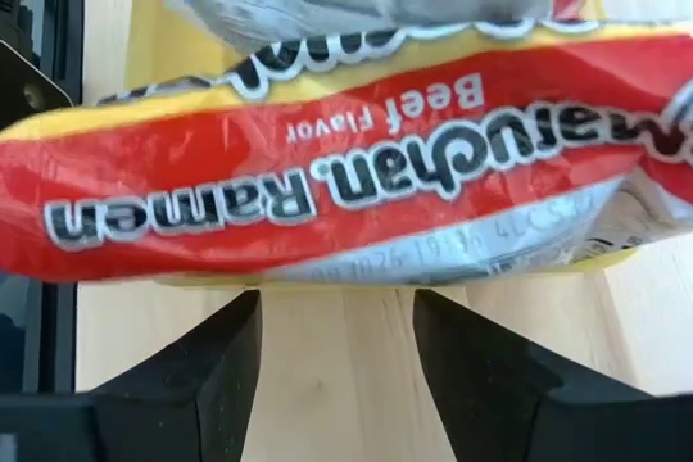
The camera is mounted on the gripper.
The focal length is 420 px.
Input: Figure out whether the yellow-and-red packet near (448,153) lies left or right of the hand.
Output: right
